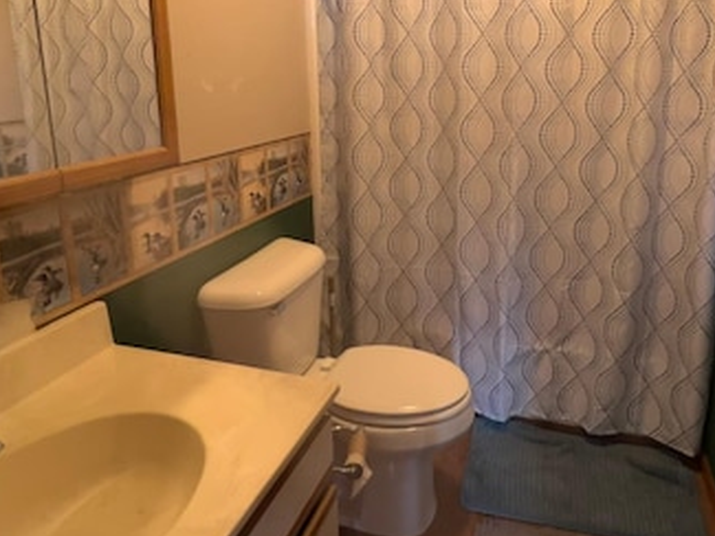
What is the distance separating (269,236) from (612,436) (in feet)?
4.57

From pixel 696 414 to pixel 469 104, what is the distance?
1.24m

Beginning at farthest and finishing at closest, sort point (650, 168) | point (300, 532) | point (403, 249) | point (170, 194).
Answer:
point (403, 249)
point (650, 168)
point (170, 194)
point (300, 532)

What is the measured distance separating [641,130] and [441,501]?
1.30 m

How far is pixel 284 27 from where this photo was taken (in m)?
1.67

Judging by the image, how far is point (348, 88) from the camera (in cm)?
183

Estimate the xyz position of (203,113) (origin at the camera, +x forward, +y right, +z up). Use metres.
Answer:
(1.38, -0.36, 0.38)

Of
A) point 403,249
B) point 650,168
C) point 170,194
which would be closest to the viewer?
point 170,194

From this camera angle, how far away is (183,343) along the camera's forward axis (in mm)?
1473

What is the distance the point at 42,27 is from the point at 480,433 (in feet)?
5.88

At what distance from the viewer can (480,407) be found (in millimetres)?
2138

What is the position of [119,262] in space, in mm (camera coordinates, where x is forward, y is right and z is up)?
(1237, -470, 24)

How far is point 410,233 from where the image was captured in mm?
1962

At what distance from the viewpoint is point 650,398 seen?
1844 millimetres

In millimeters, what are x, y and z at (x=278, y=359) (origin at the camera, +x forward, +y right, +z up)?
(1510, -184, -217)

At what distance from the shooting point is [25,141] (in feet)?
3.26

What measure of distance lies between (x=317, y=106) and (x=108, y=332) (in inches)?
39.9

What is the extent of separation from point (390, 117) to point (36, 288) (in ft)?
3.71

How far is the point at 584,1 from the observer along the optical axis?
1.47m

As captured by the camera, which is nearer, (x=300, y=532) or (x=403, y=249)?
(x=300, y=532)

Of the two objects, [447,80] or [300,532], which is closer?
[300,532]

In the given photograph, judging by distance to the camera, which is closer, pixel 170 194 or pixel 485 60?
pixel 170 194

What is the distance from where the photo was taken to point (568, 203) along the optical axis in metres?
1.71
